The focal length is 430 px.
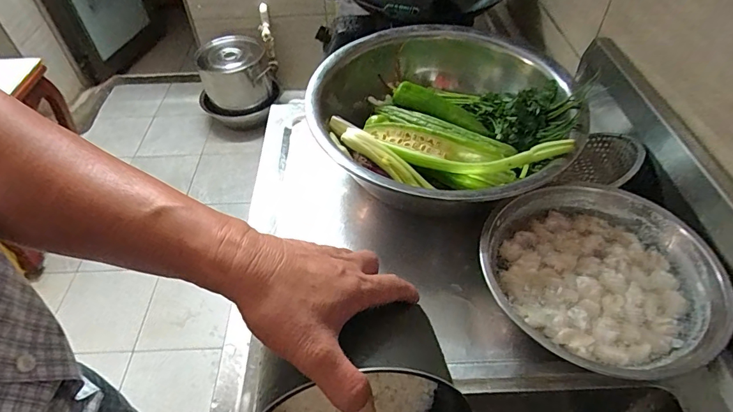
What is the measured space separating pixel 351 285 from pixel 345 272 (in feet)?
0.038

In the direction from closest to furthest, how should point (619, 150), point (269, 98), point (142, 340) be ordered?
point (619, 150) < point (142, 340) < point (269, 98)

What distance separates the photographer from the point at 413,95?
2.585 feet

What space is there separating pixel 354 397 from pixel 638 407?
0.602 m

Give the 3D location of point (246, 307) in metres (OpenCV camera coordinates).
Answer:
(-0.073, 0.062, 0.264)

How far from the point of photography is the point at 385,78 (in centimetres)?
81.3

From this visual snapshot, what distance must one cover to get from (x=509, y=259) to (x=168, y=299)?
1.243m

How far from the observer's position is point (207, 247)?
10.40 inches

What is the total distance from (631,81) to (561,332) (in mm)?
536

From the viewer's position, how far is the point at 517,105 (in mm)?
756

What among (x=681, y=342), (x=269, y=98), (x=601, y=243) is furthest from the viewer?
(x=269, y=98)

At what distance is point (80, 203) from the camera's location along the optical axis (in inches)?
10.57

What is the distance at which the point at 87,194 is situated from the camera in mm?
270

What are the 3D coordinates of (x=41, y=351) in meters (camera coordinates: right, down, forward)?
(-0.217, 0.097, 0.290)

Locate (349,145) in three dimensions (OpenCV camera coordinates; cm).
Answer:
(-2.6, -9.5, 67.2)

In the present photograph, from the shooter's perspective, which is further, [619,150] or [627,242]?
[619,150]

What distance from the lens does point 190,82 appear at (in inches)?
94.18

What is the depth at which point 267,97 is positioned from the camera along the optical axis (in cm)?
212.5

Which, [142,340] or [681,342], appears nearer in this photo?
[681,342]

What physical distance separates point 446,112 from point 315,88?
228 millimetres

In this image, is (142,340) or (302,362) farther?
(142,340)

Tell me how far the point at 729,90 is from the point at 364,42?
539 millimetres

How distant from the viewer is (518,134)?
2.380 feet
